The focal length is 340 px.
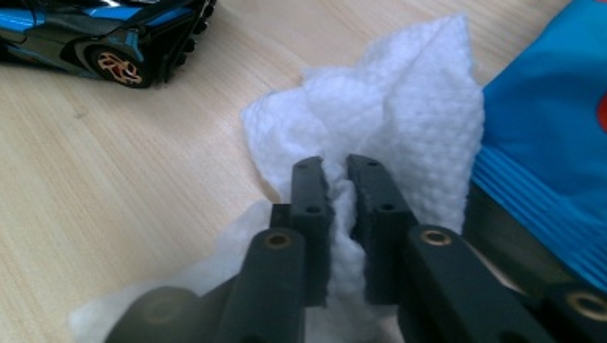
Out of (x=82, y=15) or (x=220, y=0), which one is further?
(x=220, y=0)

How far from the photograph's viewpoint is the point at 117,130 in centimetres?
13.2

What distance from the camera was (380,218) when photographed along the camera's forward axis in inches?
2.81

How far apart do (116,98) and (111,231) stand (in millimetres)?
57

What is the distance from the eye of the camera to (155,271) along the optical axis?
10.8 centimetres

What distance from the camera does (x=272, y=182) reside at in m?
0.101

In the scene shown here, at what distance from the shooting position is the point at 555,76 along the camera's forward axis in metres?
0.076

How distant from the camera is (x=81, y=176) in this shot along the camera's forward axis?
0.124 meters

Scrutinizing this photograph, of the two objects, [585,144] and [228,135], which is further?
[228,135]

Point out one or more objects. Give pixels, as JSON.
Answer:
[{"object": "wipe", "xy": [397, 109]}]

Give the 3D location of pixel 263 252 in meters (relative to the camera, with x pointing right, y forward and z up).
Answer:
(-0.007, 0.063, -0.015)

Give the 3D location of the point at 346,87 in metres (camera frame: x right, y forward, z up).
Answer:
(0.013, 0.106, 0.026)

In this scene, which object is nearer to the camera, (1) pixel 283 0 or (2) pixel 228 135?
(2) pixel 228 135

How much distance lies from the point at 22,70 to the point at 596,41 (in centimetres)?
20.0

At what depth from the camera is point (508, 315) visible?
1.85 inches

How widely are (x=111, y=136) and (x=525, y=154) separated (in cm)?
13.8

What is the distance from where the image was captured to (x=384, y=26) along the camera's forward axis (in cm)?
15.3

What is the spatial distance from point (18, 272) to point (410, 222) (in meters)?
0.121
